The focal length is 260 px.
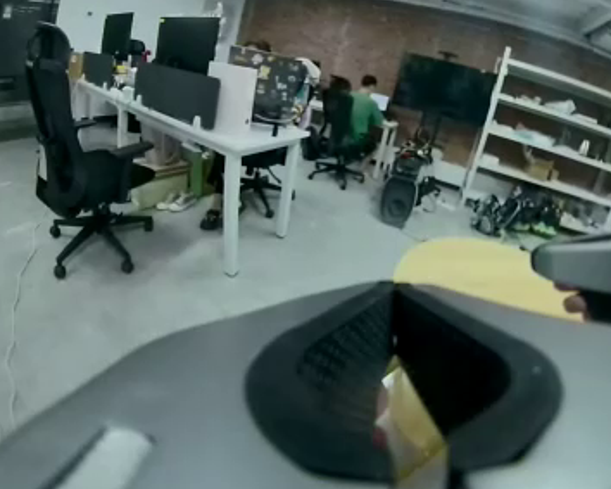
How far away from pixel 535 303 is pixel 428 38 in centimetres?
364.4

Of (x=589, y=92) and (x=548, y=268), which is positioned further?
(x=589, y=92)

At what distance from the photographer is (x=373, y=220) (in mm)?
2305

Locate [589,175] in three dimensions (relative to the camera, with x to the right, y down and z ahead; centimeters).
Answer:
(381.5, -61.4, 213.7)

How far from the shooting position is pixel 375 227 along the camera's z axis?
2.205m

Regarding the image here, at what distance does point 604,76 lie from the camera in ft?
4.658

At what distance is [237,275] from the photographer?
158.0cm

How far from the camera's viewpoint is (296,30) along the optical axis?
334.1 cm

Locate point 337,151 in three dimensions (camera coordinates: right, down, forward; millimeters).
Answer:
(307, -967, 2625)

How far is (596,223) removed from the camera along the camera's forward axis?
2.127 metres

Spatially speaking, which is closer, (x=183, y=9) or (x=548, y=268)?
(x=548, y=268)

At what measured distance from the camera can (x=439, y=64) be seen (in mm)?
2264

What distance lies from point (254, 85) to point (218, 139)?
0.960 feet

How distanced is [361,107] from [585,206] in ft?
11.339

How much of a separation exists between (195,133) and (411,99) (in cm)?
262.0

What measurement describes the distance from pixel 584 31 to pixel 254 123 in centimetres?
411.2

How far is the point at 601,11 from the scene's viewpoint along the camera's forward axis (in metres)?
0.789

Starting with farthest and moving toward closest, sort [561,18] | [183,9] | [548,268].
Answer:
[183,9]
[561,18]
[548,268]

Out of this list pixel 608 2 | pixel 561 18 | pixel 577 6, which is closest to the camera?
pixel 608 2

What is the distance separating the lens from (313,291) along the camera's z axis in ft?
5.115

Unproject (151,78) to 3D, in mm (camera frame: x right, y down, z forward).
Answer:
(-937, -826, 1253)

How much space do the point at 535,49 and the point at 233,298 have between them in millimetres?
4218

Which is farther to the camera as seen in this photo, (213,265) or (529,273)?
(213,265)
